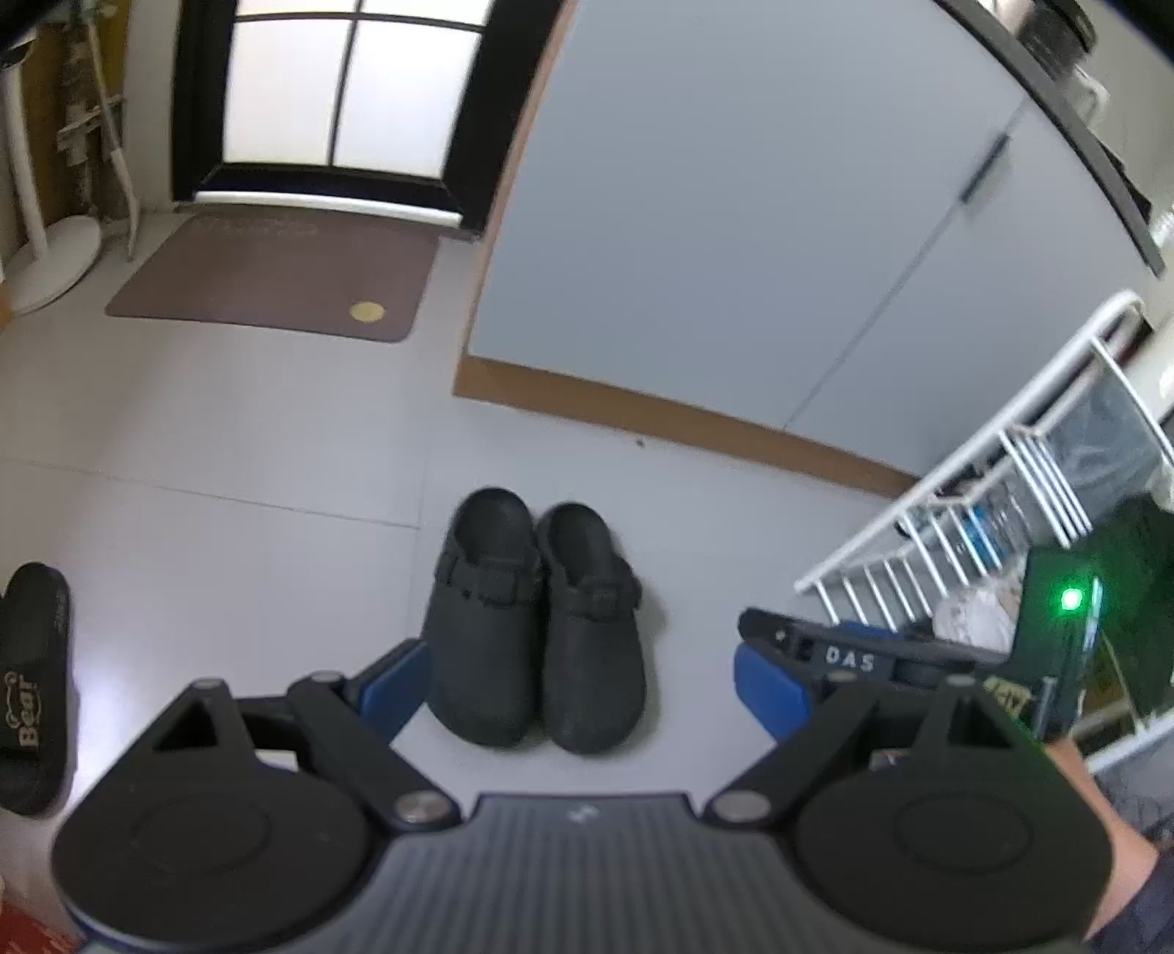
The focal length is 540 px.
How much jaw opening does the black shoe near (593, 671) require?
94 millimeters
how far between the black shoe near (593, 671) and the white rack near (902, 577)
669 millimeters
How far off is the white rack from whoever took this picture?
861 millimeters
